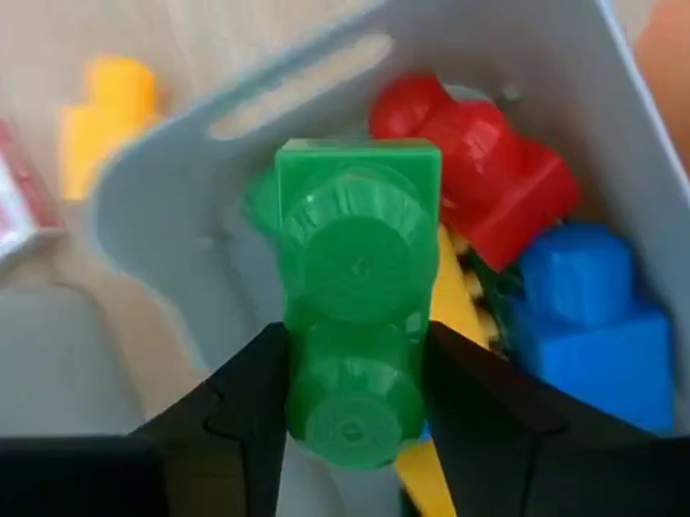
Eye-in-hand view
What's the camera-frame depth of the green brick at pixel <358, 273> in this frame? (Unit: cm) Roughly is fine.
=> ~8 cm
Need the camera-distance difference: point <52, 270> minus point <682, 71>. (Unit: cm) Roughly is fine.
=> ~9 cm
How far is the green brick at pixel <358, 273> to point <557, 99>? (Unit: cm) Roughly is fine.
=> ~8 cm
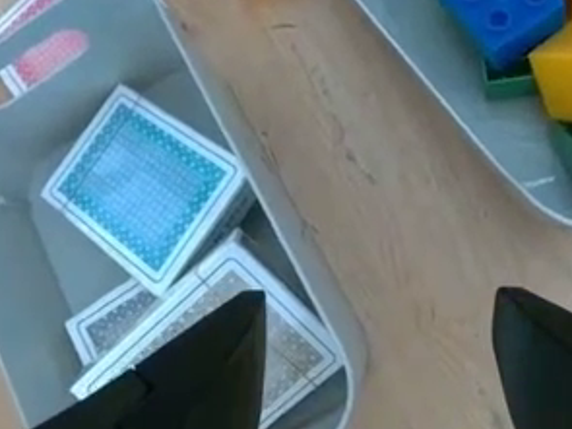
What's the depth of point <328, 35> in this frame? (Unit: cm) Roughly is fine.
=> ~30 cm
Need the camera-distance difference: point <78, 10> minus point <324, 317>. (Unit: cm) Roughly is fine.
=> ~6 cm
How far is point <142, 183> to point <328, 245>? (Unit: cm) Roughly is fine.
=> ~9 cm
